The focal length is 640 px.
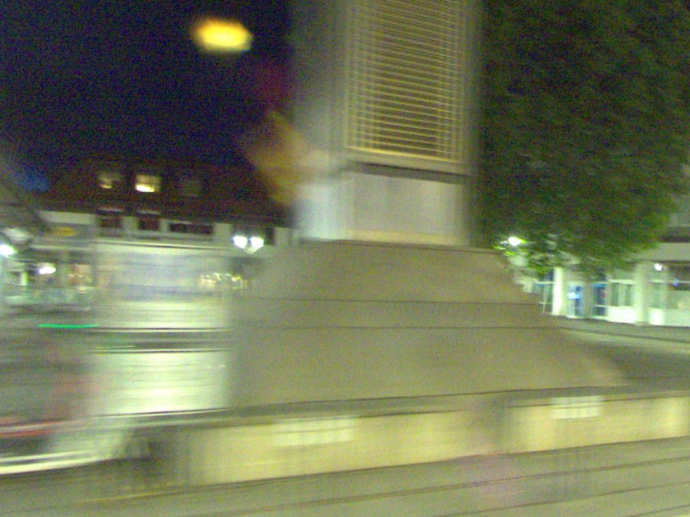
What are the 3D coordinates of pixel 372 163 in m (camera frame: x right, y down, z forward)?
(0.33, -1.05, 7.55)

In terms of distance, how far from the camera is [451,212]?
7901 millimetres

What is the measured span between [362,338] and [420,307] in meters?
0.86

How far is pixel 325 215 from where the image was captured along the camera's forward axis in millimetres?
7916

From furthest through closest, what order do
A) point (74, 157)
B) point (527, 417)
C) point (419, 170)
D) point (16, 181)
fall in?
1. point (74, 157)
2. point (16, 181)
3. point (419, 170)
4. point (527, 417)

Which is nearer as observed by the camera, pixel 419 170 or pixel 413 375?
pixel 413 375

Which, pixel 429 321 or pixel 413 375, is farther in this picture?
pixel 429 321

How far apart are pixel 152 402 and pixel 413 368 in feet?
8.38

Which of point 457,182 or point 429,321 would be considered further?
point 457,182

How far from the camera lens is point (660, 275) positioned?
109 feet

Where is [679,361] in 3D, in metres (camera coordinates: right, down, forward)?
(6.91, 2.03, 12.57)

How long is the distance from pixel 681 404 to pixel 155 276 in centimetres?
673

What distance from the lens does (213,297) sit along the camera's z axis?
4.87 metres

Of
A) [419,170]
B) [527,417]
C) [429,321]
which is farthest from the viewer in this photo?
[419,170]

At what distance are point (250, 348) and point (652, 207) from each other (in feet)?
55.6

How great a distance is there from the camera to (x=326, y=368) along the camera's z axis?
591 cm

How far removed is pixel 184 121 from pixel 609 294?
36064 millimetres

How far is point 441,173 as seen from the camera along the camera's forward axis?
7.88 metres

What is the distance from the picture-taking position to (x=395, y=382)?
605 centimetres

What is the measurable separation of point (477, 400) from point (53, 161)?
57.6 meters

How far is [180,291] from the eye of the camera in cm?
476

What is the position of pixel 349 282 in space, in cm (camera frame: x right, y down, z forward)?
(5, 24, 661)

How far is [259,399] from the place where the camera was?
5.32 metres
